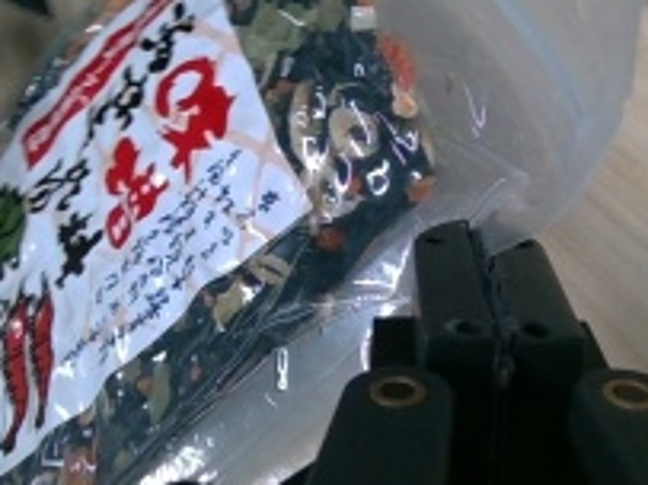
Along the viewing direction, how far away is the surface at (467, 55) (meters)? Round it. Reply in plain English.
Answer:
The surface at (467, 55) sits about 0.14 m away.
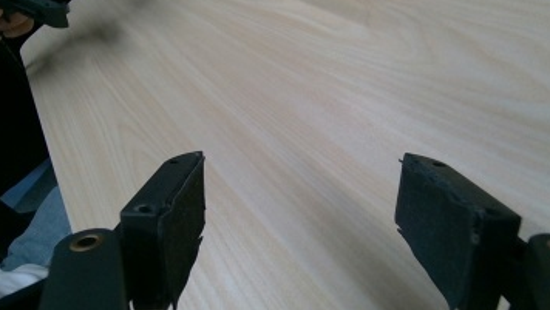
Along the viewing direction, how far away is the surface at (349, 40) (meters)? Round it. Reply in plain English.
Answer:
The surface at (349, 40) sits about 0.22 m away.
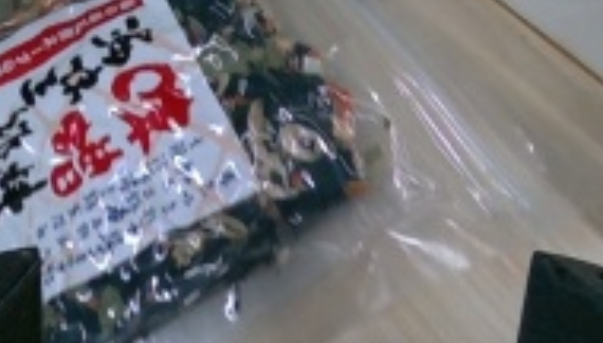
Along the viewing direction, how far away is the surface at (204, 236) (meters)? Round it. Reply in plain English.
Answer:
The surface at (204, 236) sits about 0.18 m away.
